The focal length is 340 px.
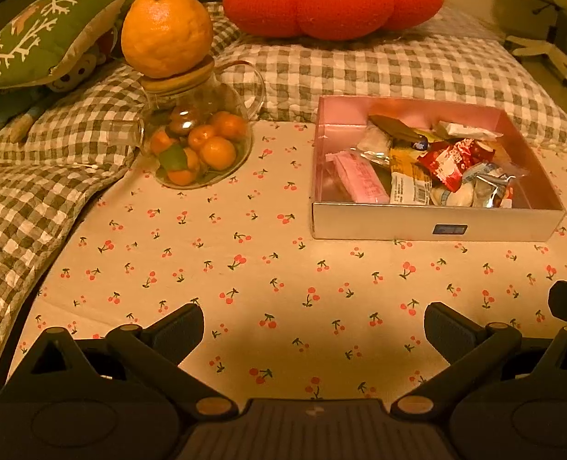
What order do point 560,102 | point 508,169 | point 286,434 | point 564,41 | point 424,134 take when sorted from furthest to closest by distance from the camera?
point 564,41
point 560,102
point 424,134
point 508,169
point 286,434

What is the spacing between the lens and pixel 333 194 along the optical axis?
351mm

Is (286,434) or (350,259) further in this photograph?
(350,259)

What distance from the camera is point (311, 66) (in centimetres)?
42.9

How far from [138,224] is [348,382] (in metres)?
0.272

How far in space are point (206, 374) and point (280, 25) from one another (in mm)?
437

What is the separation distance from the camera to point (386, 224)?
0.292 meters

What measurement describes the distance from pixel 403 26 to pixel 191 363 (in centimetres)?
51.7

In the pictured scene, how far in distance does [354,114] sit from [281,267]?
23.8cm

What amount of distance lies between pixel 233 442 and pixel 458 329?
3.33 inches

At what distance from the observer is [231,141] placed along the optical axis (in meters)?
0.390

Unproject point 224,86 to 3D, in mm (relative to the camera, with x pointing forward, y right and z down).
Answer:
(373, -72, -167)

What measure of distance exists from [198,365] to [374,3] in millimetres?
462

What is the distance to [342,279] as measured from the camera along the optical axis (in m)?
0.289

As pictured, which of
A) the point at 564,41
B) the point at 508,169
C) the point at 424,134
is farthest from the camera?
the point at 564,41

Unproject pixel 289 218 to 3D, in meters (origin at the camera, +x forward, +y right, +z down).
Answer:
(0.342, 0.005, -0.012)

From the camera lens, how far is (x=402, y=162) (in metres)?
0.324

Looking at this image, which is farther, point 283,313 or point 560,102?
point 560,102

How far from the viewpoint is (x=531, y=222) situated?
264 mm

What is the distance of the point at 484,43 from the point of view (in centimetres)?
49.3

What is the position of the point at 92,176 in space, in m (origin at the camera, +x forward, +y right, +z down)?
(0.367, -0.235, -0.064)

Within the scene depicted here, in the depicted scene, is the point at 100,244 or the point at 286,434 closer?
the point at 286,434

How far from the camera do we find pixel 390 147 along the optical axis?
340 millimetres
